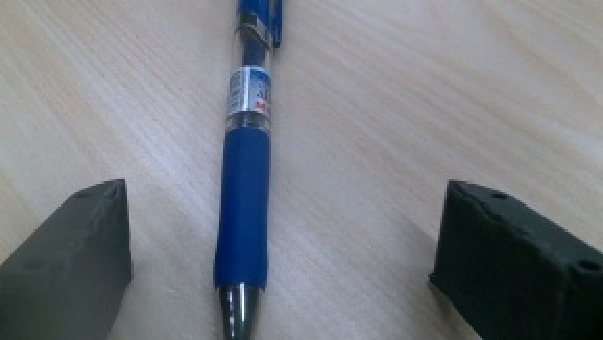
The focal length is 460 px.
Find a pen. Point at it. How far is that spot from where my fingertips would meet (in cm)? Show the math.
Where the fingertips would meet: at (279, 209), depth ≈ 11.2 cm
Pen: at (243, 253), depth ≈ 9.8 cm
Ahead = object depth - fingertip depth = 9.8 - 11.2 = -1.4 cm
Right of the fingertips ≈ -0.9 cm
Down from the fingertips ≈ 0.9 cm
Straight-line distance = √(ahead² + right² + down²) = √((-1.4)² + (-0.9)² + 0.9²) = 1.9 cm
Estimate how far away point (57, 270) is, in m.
0.060
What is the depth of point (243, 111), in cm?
11.6
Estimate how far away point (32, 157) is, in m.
0.121
